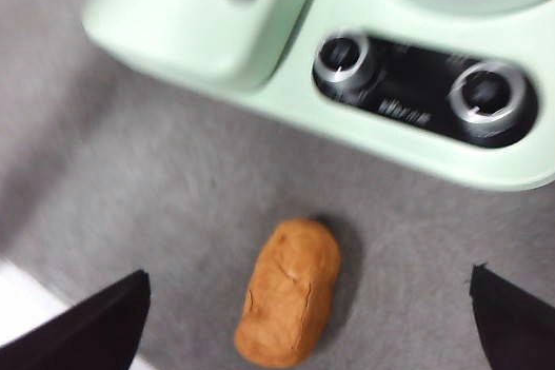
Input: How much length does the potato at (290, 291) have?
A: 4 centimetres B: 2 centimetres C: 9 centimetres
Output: C
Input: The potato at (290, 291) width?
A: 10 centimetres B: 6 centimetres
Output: B
